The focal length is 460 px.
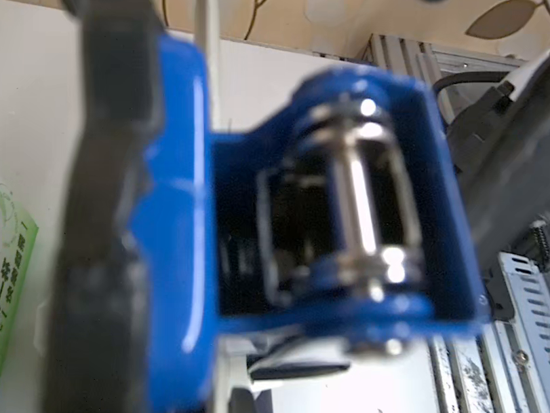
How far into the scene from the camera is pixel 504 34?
27.76 inches

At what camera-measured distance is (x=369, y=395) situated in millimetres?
395

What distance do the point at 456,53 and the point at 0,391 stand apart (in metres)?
0.704

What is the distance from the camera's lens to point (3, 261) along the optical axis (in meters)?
0.315

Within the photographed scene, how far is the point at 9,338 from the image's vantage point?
1.147 feet

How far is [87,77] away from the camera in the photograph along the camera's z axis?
2.54 inches

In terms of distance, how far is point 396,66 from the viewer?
2.179 feet

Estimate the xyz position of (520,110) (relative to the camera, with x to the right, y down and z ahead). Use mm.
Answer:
(43, -17, 86)

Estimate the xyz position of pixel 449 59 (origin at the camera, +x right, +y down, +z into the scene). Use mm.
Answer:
(257, -209, 700)

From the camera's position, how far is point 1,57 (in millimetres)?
514

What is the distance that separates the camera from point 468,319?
0.074m

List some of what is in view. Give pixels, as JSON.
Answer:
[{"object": "blue stapler", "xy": [314, 201]}]
